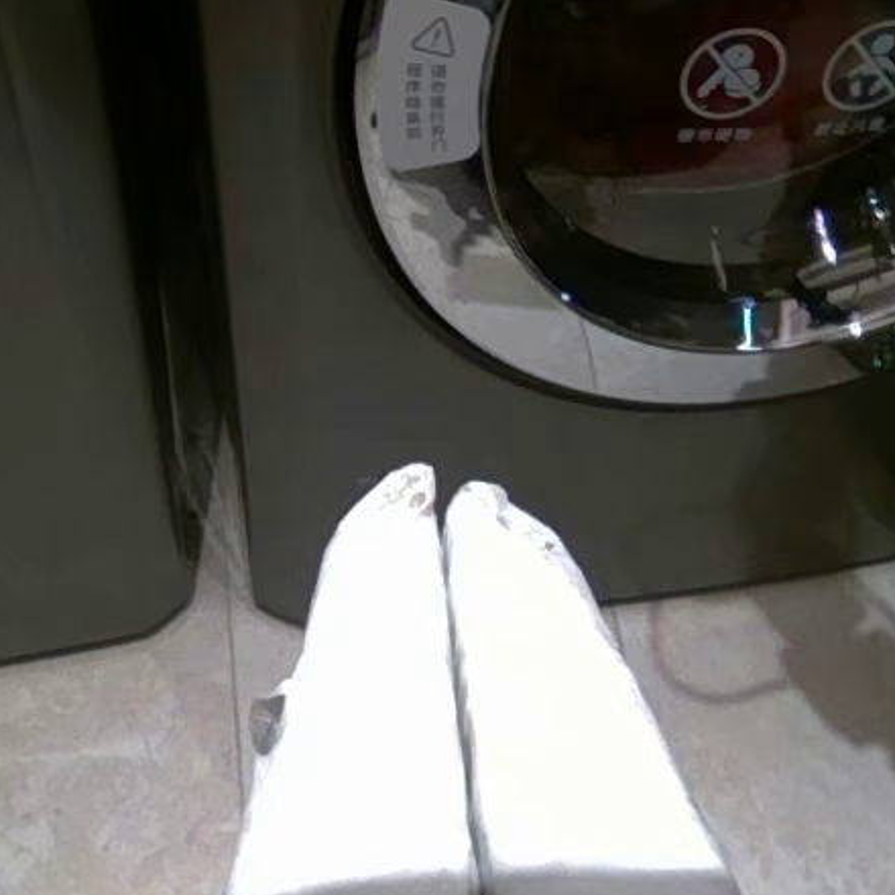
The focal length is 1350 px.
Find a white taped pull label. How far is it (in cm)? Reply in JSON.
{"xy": [430, 47], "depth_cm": 64.0}
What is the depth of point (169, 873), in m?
1.052
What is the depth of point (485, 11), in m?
0.625
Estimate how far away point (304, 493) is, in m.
0.973
